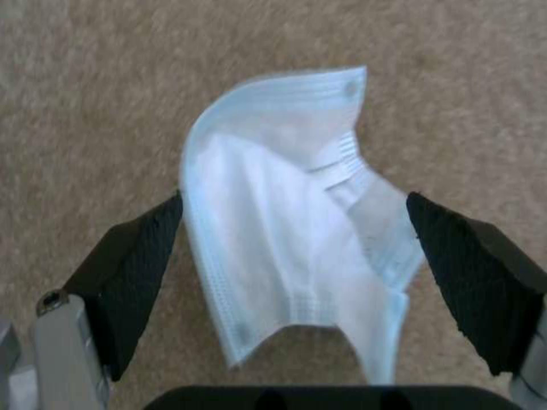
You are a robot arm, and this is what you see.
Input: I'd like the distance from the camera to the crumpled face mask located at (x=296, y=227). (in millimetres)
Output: 146 millimetres
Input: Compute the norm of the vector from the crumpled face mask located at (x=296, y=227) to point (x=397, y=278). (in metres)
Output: 0.060 metres
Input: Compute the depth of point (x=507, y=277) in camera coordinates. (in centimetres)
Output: 7.5 centimetres
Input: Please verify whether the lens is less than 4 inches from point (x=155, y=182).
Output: no
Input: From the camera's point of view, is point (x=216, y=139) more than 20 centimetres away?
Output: no
